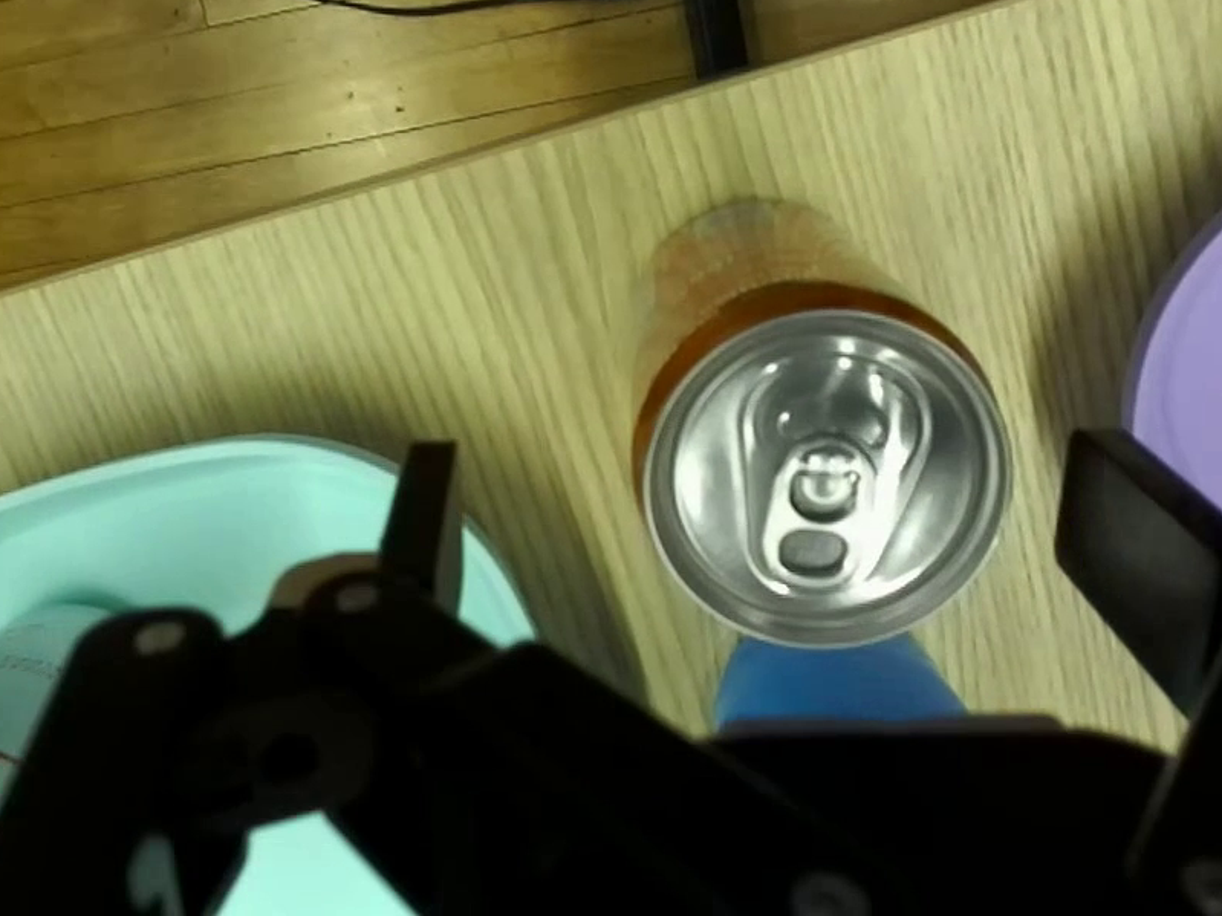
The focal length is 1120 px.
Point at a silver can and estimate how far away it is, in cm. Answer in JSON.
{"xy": [823, 454], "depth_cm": 16.2}
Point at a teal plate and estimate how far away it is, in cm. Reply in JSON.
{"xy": [170, 528], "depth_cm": 28.9}
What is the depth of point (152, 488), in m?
0.285
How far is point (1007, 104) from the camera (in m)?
0.250
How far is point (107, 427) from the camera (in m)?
0.287
